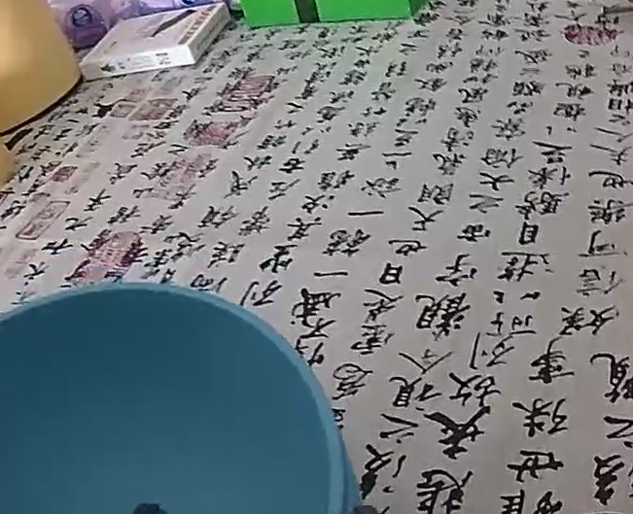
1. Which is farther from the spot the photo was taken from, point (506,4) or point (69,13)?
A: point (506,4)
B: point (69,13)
B
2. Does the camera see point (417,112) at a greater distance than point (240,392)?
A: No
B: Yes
B
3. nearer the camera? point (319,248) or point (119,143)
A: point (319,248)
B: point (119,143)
A
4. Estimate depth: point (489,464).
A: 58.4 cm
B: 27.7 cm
B
